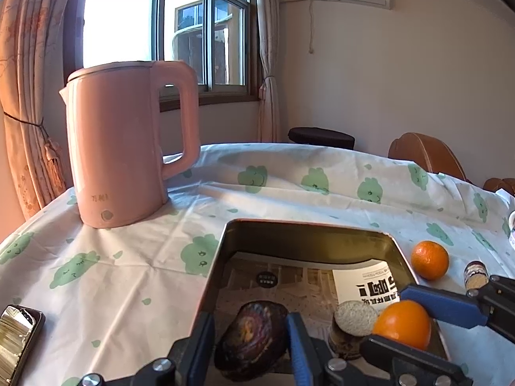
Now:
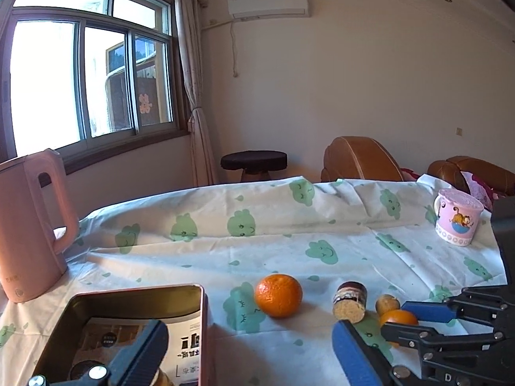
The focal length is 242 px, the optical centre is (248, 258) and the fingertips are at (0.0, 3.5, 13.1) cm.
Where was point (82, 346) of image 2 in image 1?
[227, 285]
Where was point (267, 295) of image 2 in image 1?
[427, 257]
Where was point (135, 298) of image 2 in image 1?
[306, 236]
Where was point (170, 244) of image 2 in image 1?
[304, 193]
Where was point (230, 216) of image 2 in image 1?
[361, 180]
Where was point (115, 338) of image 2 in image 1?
[276, 279]
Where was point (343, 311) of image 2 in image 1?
[474, 284]
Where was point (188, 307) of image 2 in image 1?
[358, 255]
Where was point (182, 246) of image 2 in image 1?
[318, 198]
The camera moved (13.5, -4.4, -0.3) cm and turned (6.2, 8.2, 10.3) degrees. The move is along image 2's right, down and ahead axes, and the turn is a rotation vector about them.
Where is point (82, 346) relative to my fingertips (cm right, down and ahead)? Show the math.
Same point in image 1: (227, 285)
Lens distortion: too large to triangulate
Estimated depth: about 19.6 cm
Right of the camera: about -17.5 cm
Down from the camera: about 9.2 cm
From the fingertips = (right, down, depth) - fingertips = (-17.5, 9.2, 19.6) - (0.0, 3.5, 13.1) = (-17.5, 5.7, 6.5) cm
Between the fingers? no
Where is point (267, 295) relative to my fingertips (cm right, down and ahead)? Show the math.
Same point in image 1: (427, 257)
Lens distortion: too large to triangulate
Estimated depth: about 22.3 cm
Right of the camera = (x - centre x) * depth / focal length = (267 - 248) * 22.3 / 242 = 1.8 cm
Down from the camera = (y - centre y) * depth / focal length = (295 - 258) * 22.3 / 242 = 3.4 cm
From the fingertips = (right, down, depth) - fingertips = (1.8, 3.4, 22.3) - (0.0, 3.5, 13.1) = (1.8, -0.1, 9.2) cm
Between the fingers? no
